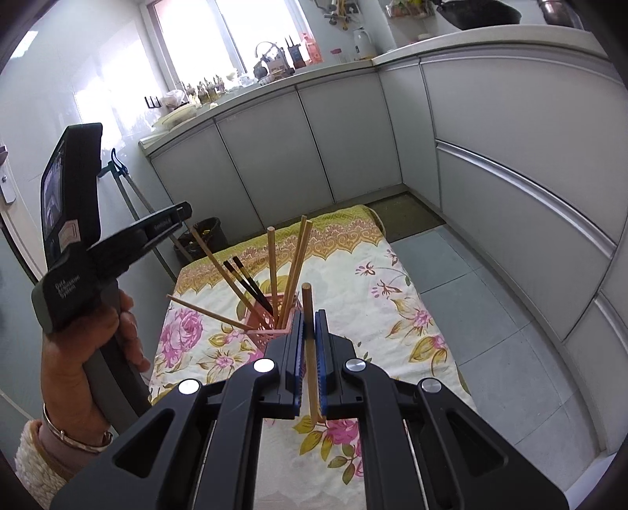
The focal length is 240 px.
deeper object, the floral cloth at x=373, y=283 vs the spot at x=310, y=190: The spot at x=310, y=190.
the spot at x=315, y=62 range from camera: 1203 mm.
range to the spot at x=194, y=336: 481 mm.
depth of the spot at x=267, y=187: 1150 mm.
the spot at x=278, y=224 to the floral cloth at x=373, y=283 dist: 910 mm.
